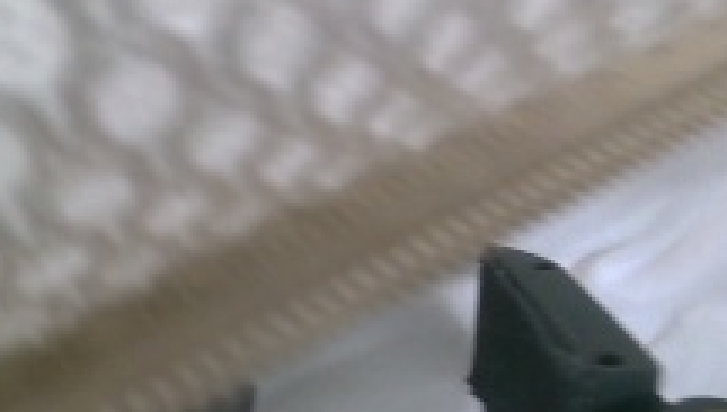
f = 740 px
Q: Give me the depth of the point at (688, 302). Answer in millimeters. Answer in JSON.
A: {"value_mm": 201}
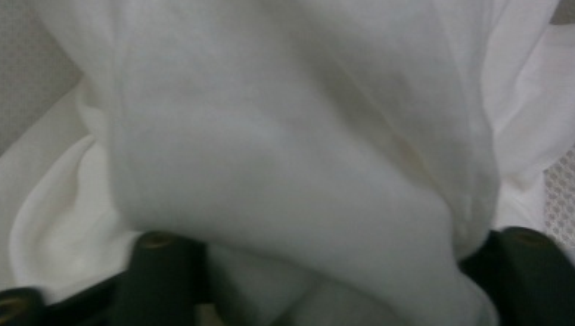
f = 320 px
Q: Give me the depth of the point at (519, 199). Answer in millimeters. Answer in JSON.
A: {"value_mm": 159}
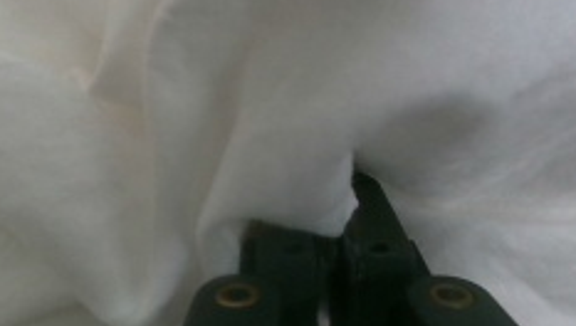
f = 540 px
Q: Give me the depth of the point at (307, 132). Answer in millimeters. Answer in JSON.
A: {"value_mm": 94}
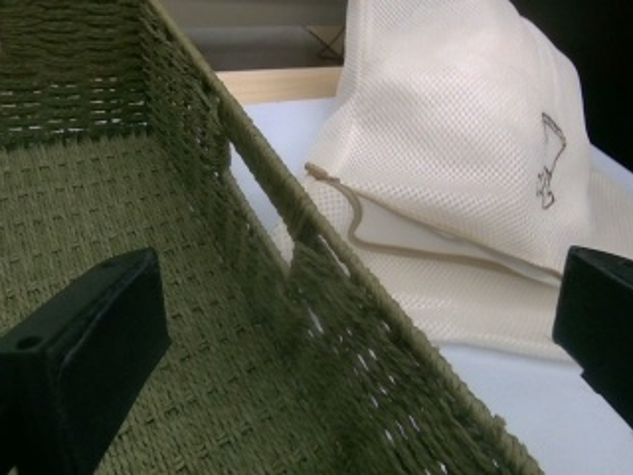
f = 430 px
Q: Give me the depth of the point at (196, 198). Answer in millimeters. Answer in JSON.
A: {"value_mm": 303}
